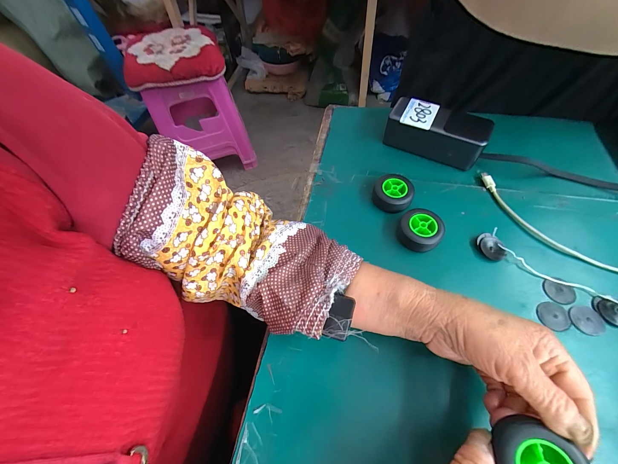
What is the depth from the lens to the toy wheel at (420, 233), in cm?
30.4
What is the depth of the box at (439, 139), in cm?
36.8
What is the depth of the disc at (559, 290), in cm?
26.9
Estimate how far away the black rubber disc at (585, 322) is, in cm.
25.2
